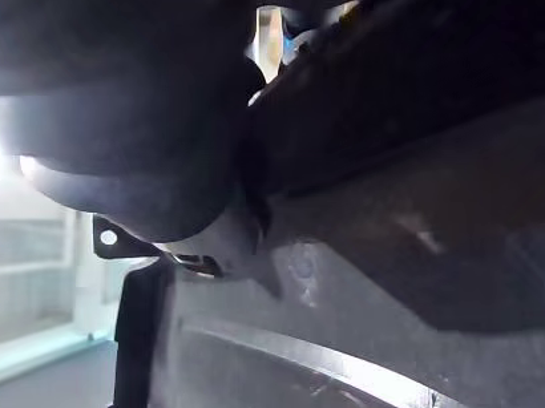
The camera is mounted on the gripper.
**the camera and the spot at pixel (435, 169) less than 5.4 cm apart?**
No.

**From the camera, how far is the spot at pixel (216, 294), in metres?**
It's about 0.107 m away.

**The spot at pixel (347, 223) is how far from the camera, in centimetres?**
It's about 8.2 cm away.

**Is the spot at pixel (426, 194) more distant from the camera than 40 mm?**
Yes.

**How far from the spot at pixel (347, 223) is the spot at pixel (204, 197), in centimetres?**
The distance is about 3.1 cm.

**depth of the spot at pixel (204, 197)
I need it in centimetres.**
Somewhere near 6.6 cm.

